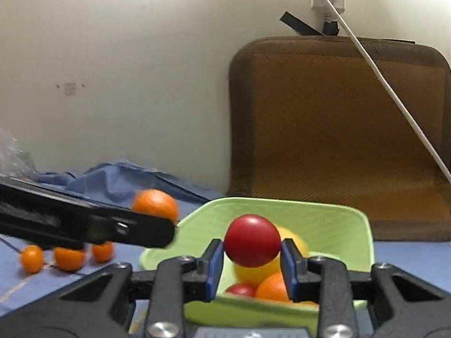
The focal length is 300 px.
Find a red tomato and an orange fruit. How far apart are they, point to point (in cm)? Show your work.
Red tomato: pixel (252, 240), depth: about 13.9 cm
Orange fruit: pixel (31, 256), depth: about 25.4 cm
Offset in the image plane: about 25.2 cm
Depth offset = 25.4 - 13.9 = 11.5 cm
Straight-line distance = sqrt(offset in the image plane^2 + depth offset^2) = sqrt(25.2^2 + 11.5^2) = 27.7 cm
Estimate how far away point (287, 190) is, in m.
0.486
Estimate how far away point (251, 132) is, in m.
0.472
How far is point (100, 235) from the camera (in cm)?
11.0
